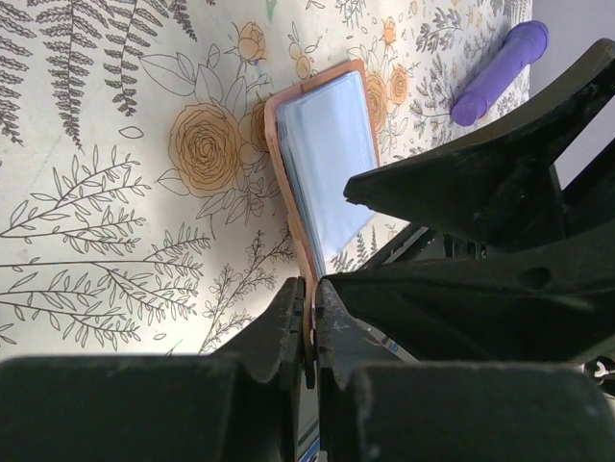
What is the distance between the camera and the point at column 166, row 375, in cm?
The point at column 166, row 375 sits about 3.3 cm away.
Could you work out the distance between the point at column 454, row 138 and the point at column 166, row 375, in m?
About 0.428 m.
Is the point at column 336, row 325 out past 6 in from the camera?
no
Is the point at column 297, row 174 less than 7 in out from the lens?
no
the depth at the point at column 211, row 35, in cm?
17.9 cm, roughly.
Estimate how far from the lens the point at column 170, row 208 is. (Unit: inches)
Approximately 6.8 in.
